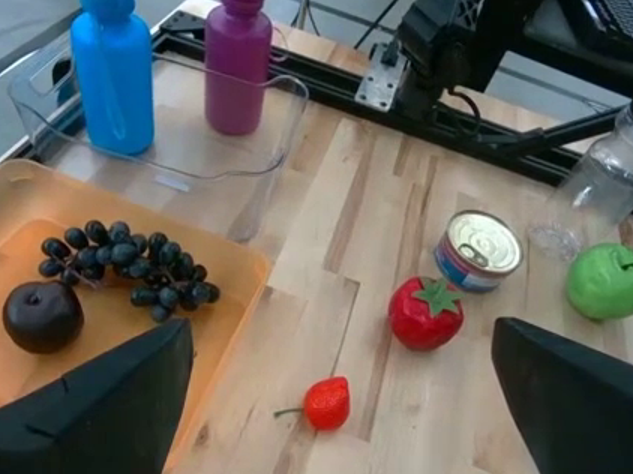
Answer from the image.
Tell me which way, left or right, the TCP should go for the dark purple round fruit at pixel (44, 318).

Left

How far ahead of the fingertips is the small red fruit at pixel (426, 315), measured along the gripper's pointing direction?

11.0 in

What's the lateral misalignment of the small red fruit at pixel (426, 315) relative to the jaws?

3.8 in right

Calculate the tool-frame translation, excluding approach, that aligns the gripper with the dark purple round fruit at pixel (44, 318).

8.0 in left, 4.5 in down

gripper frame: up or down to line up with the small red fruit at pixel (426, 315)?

Down

